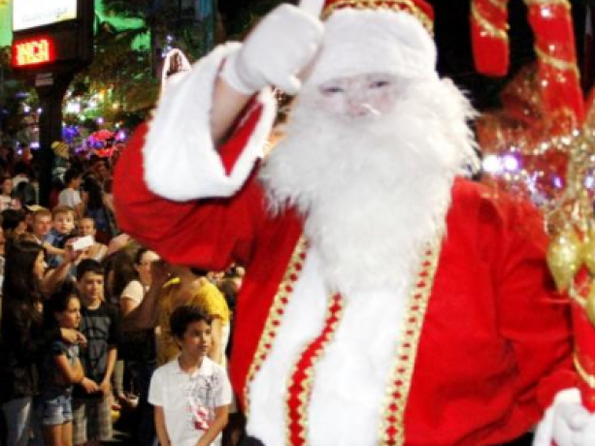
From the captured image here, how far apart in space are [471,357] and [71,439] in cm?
526

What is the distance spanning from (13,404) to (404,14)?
4626mm

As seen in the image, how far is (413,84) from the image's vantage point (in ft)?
9.41

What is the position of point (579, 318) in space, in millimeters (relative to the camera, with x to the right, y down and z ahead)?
(634, 215, 2581)

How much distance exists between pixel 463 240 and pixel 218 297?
4.06m

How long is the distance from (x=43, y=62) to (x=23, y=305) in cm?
697

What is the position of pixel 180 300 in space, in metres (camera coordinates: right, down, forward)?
(-0.72, 0.47, 6.92)

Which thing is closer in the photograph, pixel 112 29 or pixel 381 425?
pixel 381 425

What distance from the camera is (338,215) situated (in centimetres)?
277

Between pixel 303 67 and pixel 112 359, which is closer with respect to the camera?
pixel 303 67

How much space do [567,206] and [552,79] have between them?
293 millimetres

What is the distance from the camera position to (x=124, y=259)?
9.16 m

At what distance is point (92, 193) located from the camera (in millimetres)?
13165

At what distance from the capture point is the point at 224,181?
2.63 metres

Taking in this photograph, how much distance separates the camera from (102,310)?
811 cm

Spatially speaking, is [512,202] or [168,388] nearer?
[512,202]

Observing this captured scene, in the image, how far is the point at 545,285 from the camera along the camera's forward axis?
2712 millimetres

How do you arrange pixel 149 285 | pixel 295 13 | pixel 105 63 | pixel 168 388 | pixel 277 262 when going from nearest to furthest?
pixel 295 13 < pixel 277 262 < pixel 168 388 < pixel 149 285 < pixel 105 63

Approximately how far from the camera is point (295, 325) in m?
2.78

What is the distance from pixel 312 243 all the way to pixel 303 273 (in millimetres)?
79

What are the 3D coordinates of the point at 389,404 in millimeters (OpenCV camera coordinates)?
(213, 422, 2639)

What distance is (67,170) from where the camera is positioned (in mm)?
16385

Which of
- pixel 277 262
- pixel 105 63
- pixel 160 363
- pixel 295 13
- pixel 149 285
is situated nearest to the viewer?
pixel 295 13
